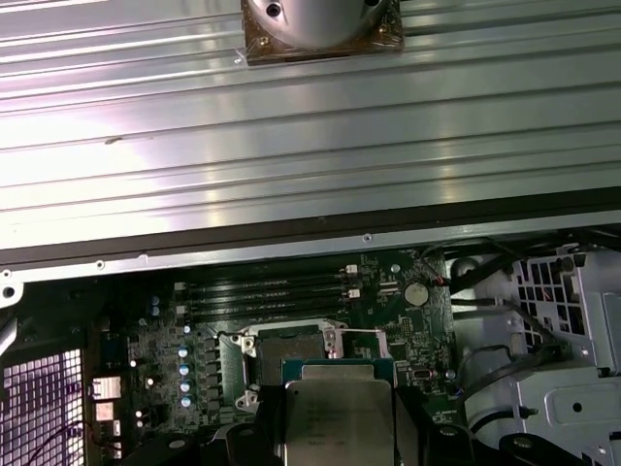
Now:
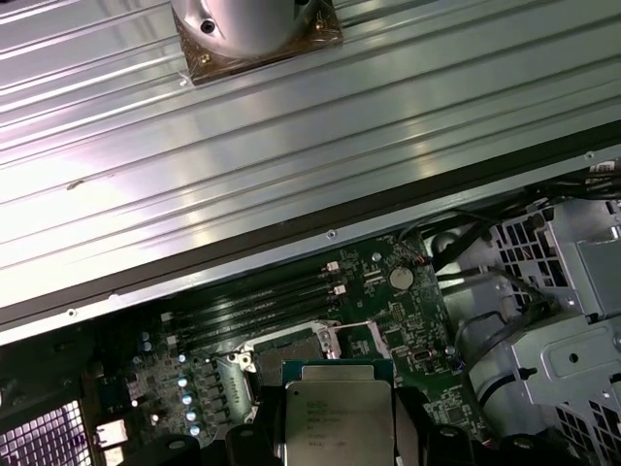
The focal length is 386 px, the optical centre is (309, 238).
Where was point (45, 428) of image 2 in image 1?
[47, 370]
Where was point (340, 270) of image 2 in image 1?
[357, 274]
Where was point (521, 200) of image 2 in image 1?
[550, 241]
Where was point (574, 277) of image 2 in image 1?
[593, 327]
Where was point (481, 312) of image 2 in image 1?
[489, 343]
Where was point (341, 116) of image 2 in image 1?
[385, 123]
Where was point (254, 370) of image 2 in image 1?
[255, 355]
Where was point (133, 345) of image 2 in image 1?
[142, 307]
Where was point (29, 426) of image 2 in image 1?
[33, 365]
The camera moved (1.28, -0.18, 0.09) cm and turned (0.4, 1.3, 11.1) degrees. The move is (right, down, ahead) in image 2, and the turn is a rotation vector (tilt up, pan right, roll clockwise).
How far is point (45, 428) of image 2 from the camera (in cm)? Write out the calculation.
Same point in image 1: (47, 370)
Lens distortion: small
Without the rotation = (47, 370) rotated by (-0.4, -1.3, -11.1) degrees = (65, 425)
Disparity in x = 65 - 45 = 20 px
Pixels from centre = 65 - 309 = -244 px
Depth = (focal length · move right - pixels from centre · move ahead) / disparity = (386 · 1.28 - (-244) · 0.09) / 20 = (494.08 - (-21.96)) / 20 = 516.04 / 20 = 25.8 cm
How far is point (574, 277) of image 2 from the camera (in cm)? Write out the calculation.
Same point in image 1: (593, 327)
Lens distortion: small
Without the rotation = (593, 327) rotated by (-0.4, -1.3, -11.1) degrees = (592, 274)
Disparity in x = 592 - 574 = 18 px
Pixels from centre = 592 - 309 = 283 px
Depth = (focal length · move right - pixels from centre · move ahead) / disparity = (386 · 1.28 - 283 · 0.09) / 18 = (494.08 - 25.47) / 18 = 468.61 / 18 = 26.0 cm
